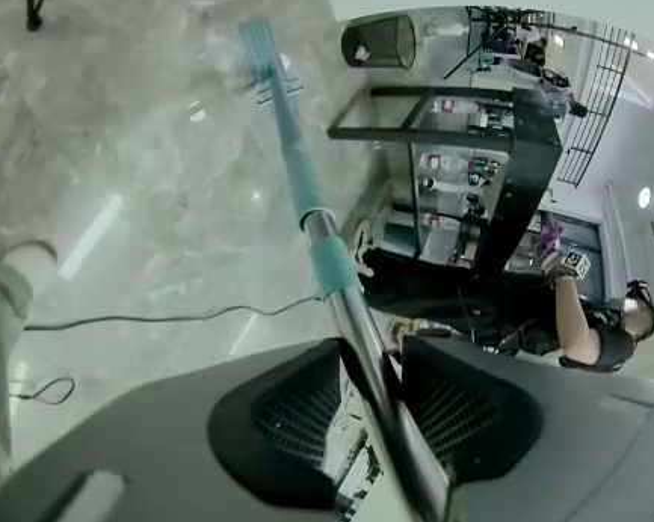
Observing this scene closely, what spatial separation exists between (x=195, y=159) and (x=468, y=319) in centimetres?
105.4

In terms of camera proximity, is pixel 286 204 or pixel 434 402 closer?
pixel 434 402

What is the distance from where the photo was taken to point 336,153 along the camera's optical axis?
3.206ft

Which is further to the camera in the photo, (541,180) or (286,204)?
(286,204)

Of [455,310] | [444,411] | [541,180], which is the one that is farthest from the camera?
[455,310]

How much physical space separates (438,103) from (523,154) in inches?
23.12

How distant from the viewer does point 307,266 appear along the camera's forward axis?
1085 millimetres

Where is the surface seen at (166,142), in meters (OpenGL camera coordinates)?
(-0.397, 0.268, -0.465)

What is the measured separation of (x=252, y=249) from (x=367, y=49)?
99.1cm

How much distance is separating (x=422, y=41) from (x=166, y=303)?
4.607 feet

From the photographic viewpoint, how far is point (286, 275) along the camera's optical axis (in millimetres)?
986

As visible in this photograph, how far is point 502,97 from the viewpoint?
2.130ft

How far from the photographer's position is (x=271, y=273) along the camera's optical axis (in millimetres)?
910

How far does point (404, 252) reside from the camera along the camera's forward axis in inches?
66.65

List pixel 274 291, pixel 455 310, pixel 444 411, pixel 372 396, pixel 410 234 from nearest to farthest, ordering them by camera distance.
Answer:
1. pixel 444 411
2. pixel 372 396
3. pixel 455 310
4. pixel 274 291
5. pixel 410 234

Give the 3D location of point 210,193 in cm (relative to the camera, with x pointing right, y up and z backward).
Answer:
(-33.3, 18.1, -61.1)

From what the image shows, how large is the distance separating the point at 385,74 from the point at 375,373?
1.32m

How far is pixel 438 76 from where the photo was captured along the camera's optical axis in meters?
0.91

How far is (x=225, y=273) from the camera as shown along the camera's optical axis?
2.434 feet

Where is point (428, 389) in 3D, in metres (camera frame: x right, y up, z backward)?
(0.038, -0.053, -0.080)

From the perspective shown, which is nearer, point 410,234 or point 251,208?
point 251,208

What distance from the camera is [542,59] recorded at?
2302 millimetres

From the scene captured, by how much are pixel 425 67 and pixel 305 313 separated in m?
1.36
